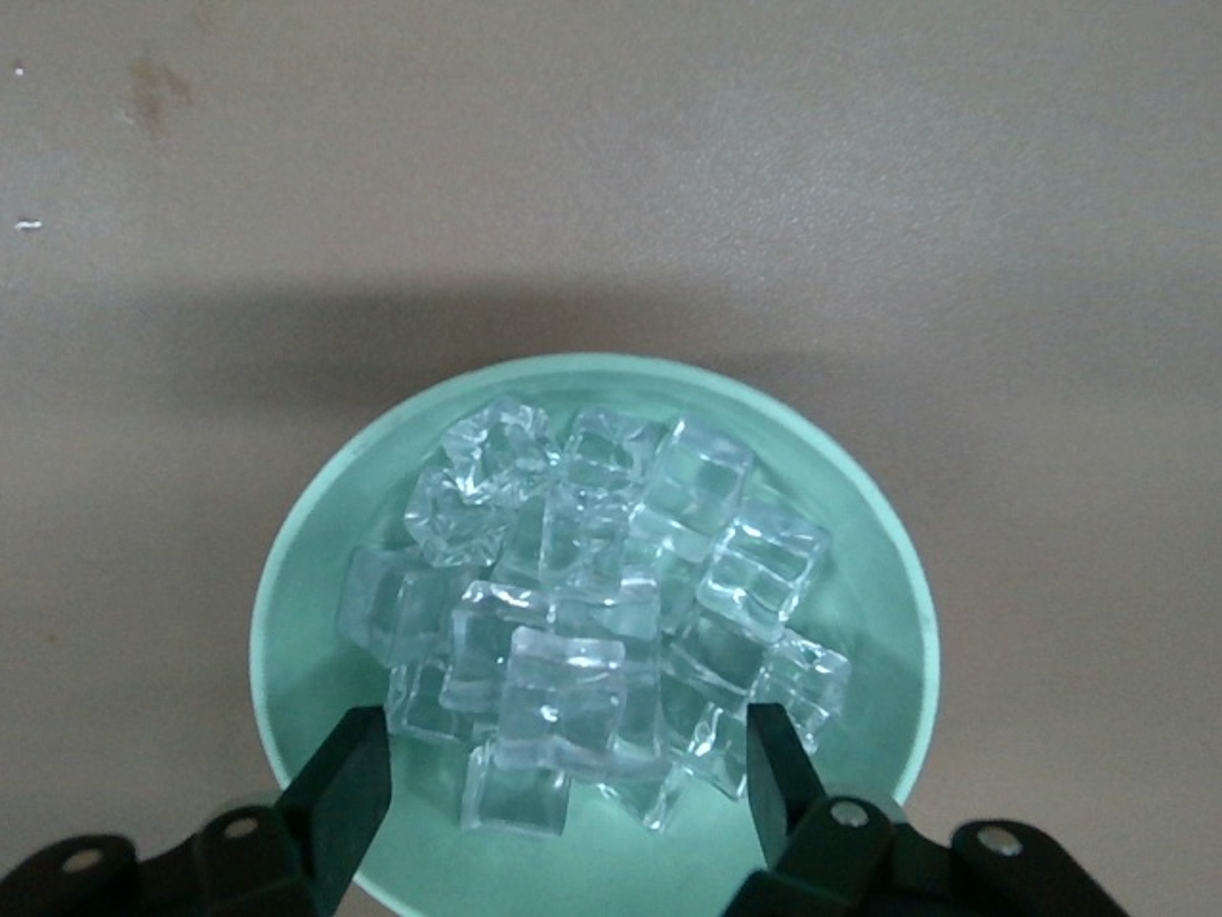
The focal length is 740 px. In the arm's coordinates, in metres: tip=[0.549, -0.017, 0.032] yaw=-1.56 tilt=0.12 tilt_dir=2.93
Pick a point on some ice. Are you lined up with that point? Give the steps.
Ice: at (590, 612)
Going straight down, the gripper lands at: (571, 694)
Gap right in the image ≈ 0.005 m
Gap up in the image ≈ 0.021 m
Image right, in the arm's axes = (cos(yaw), sin(yaw)) = (cos(-1.56), sin(-1.56)) = (0.011, -1.000)
Image up, in the arm's axes = (-sin(yaw), cos(yaw)) = (1.000, 0.011)
Move = gap right · image right + gap up · image up = 0.005 · (0.011, -1.000) + 0.021 · (1.000, 0.011) = (0.021, -0.005) m
Goal = tip + move = (0.549, -0.017) + (0.021, -0.005) = (0.570, -0.022) m
Distance to move = √(0.021² + (-0.005)²) = 0.022 m
Lined up (within 0.02 m)? 0.022 ≥ 0.02, so no
